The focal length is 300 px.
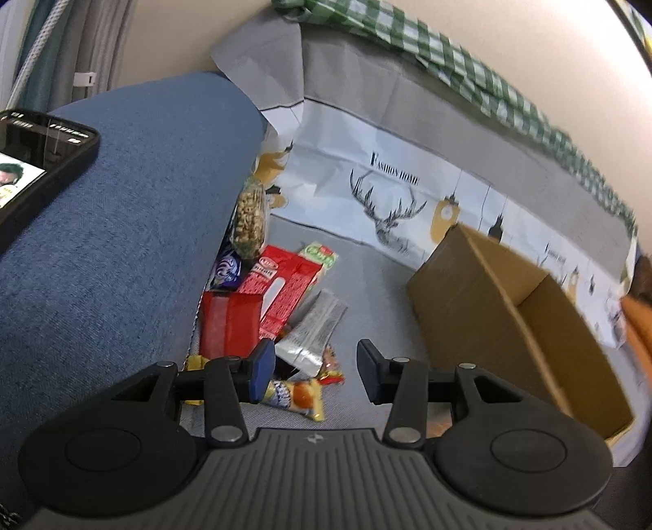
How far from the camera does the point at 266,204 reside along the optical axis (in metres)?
0.338

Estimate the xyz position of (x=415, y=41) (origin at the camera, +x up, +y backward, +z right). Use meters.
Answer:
(0.460, -0.450, 0.194)

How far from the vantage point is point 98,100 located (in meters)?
0.164

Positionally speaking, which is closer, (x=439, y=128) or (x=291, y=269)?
(x=291, y=269)

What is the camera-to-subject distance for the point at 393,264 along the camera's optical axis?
47.8 cm

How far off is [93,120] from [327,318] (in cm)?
27.2

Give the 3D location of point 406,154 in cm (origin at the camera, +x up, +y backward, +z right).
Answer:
(24.4, -57.4, 18.4)

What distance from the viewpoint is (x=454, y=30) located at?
53.5 cm

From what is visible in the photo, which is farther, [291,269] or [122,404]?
[291,269]

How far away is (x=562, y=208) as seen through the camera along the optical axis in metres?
0.676

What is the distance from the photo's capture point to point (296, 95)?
0.446m

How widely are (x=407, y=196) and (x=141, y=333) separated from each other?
60.0 centimetres

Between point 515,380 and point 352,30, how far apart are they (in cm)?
59.4

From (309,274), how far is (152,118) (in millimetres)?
212

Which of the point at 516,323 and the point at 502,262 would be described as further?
the point at 502,262

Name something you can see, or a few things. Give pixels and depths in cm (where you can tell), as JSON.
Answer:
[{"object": "yellow candy packet", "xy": [298, 398], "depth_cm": 22.5}, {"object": "red packet", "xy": [281, 290], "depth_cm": 29.2}, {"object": "silver packet", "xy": [314, 330], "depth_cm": 27.7}, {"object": "phone", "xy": [33, 163]}, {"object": "deer-print cover", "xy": [391, 196], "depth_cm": 60.1}, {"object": "blue armrest", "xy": [135, 228], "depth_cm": 11.6}]

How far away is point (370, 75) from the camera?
49.0 cm

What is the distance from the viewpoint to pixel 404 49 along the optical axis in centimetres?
45.0
